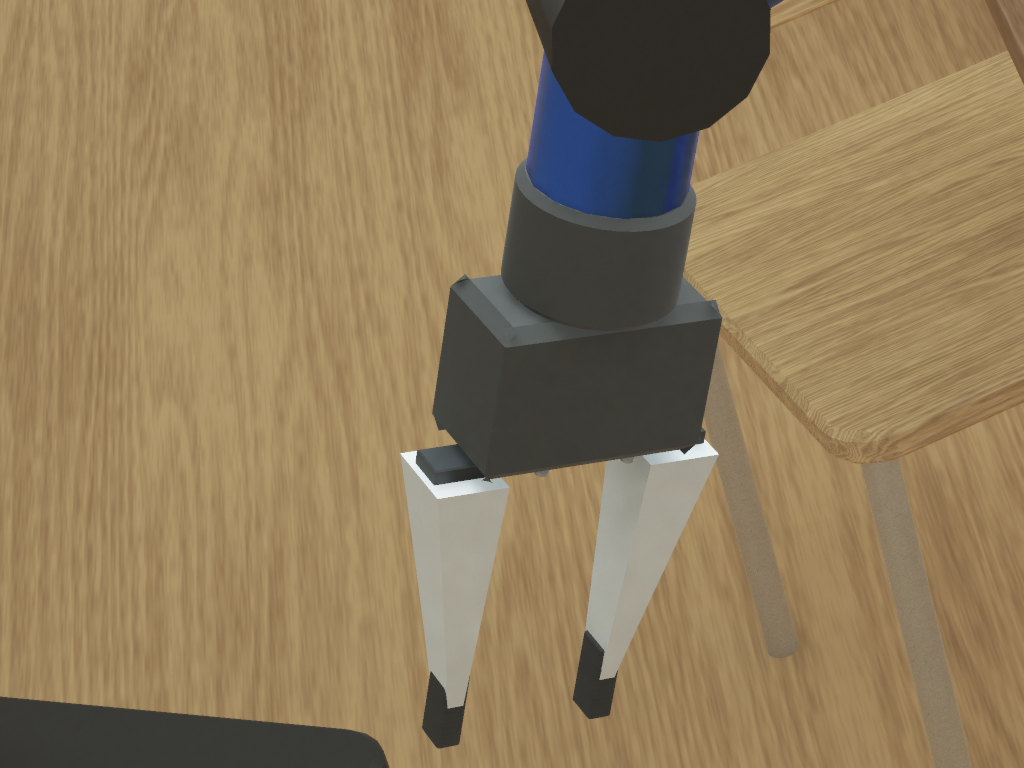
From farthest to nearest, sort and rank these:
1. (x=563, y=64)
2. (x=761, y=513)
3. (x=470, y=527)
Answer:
(x=761, y=513)
(x=470, y=527)
(x=563, y=64)

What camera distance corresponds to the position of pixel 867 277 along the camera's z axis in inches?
104.70

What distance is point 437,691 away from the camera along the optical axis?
1.268 metres

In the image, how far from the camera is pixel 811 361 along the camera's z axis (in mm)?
2586

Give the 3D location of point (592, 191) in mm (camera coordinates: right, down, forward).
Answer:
(26, -63, 1155)

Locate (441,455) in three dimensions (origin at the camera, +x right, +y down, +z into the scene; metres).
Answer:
(-0.024, 0.025, 1.215)

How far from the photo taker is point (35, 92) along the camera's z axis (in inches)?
170.38

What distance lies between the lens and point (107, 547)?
3.462 metres

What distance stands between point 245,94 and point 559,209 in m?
3.052

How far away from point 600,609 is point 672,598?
1.883 m

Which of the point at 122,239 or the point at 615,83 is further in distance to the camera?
the point at 122,239

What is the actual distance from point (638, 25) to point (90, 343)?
273.0cm

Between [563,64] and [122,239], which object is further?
[122,239]

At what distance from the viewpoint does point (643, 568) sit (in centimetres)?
127.0

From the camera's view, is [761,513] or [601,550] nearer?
[601,550]

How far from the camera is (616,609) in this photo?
127.6cm

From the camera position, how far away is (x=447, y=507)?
3.958ft

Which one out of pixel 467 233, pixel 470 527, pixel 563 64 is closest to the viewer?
pixel 563 64

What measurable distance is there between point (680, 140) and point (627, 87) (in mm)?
41

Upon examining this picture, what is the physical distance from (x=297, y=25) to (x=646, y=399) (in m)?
3.131

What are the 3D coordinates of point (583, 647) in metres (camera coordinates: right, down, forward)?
(0.026, 0.097, 1.300)

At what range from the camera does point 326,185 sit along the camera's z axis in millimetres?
3950
